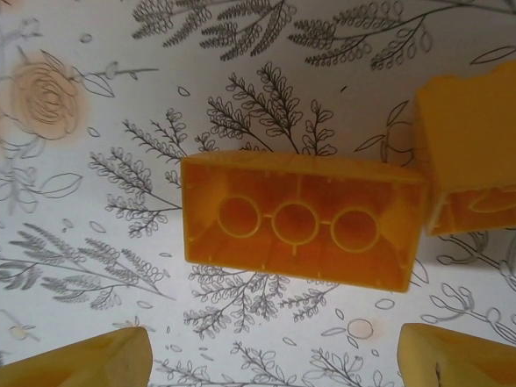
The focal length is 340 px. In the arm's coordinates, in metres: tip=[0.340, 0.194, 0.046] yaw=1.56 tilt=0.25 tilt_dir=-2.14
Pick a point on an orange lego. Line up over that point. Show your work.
Orange lego: pixel (298, 220)
Going straight down, the gripper lands at: (292, 281)
Gap right in the picture ≈ 0.005 m
Gap up in the picture ≈ 0.030 m
Picture right, in the arm's axes = (cos(yaw), sin(yaw)) = (cos(1.56), sin(1.56)) = (0.011, 1.000)
Picture up, in the arm's axes = (-sin(yaw), cos(yaw)) = (-1.000, 0.011)
Move = gap right · picture right + gap up · picture up = 0.005 · (0.011, 1.000) + 0.030 · (-1.000, 0.011) = (-0.030, 0.005) m
Target = tip + move = (0.340, 0.194) + (-0.030, 0.005) = (0.310, 0.199) m
Distance to move = √((-0.030)² + 0.005²) = 0.030 m
Lined up before the move (within 0.02 m)? 0.030 ≥ 0.02, so no
